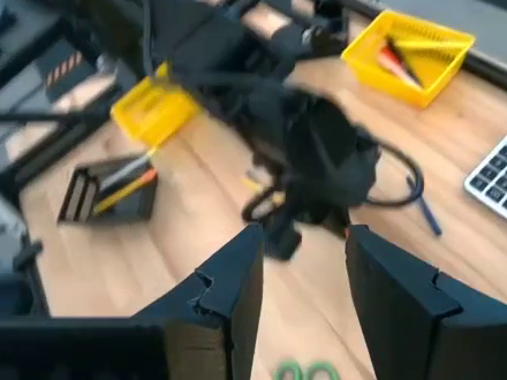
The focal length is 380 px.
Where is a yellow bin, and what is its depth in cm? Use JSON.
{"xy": [433, 45], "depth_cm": 55.0}
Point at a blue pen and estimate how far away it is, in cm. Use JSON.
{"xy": [436, 229], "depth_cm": 45.2}
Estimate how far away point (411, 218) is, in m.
0.472
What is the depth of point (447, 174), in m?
0.485
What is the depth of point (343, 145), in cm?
29.2
